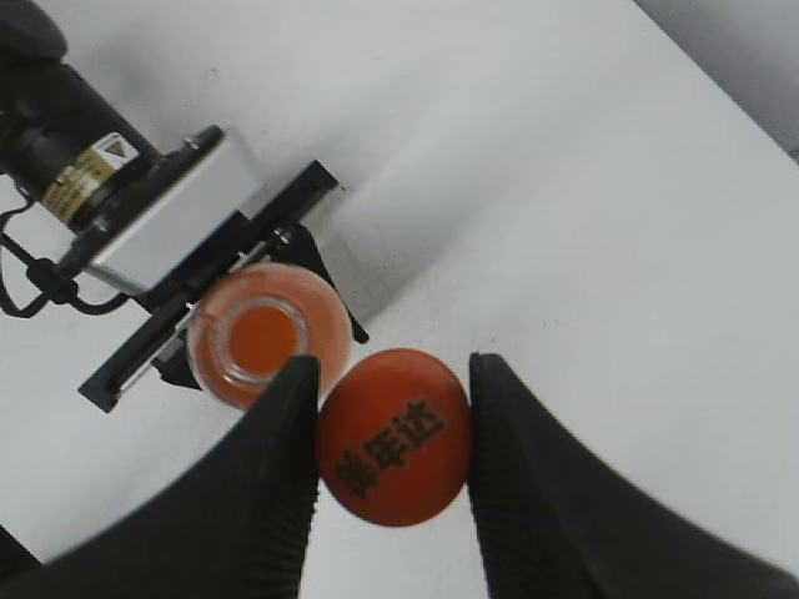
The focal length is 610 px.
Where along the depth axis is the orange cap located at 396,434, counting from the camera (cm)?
10.4cm
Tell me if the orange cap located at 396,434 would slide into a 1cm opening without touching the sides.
no
